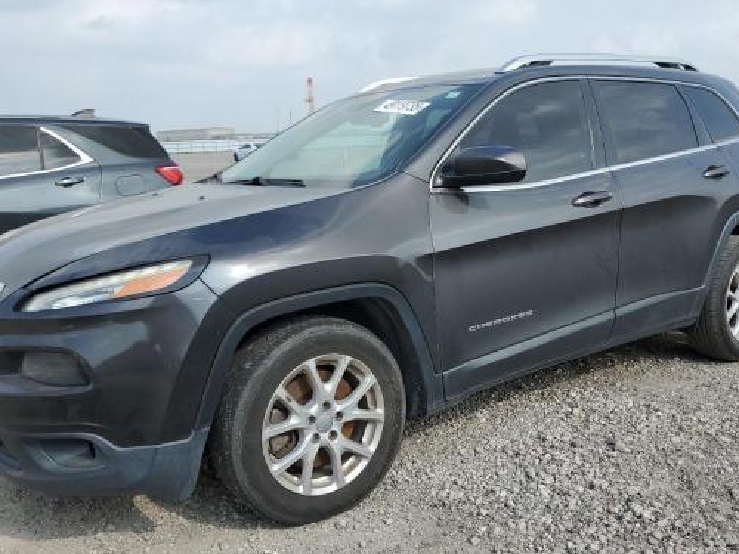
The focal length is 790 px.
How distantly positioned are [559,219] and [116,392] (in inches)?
82.5

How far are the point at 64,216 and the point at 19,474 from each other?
4.17ft

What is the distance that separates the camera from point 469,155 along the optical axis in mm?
3238

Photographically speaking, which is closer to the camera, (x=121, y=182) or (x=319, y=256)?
(x=319, y=256)

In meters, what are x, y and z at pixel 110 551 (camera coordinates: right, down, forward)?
(-0.96, 1.01, 2.92)

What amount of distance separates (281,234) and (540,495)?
4.78 feet

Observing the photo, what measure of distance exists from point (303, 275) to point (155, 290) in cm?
53

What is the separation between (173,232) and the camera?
2839 mm

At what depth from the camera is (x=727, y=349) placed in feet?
15.0

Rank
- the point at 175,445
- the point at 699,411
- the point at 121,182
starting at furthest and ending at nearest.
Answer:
1. the point at 121,182
2. the point at 699,411
3. the point at 175,445

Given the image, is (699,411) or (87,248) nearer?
(87,248)

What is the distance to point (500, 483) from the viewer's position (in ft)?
10.7

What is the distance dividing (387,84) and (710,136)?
1.89m

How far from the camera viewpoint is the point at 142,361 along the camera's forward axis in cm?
262

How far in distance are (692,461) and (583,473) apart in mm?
493

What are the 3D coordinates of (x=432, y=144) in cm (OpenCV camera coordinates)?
(27, -57, 337)

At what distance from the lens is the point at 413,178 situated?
3261 mm

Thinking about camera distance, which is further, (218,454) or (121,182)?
(121,182)

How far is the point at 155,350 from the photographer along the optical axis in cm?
263

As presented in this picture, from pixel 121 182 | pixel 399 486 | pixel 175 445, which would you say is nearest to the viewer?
pixel 175 445

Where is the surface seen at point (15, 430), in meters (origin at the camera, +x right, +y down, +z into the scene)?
(-1.19, 0.52, 2.68)

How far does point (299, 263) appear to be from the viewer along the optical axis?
9.43ft

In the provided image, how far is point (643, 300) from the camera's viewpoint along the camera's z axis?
4.10m
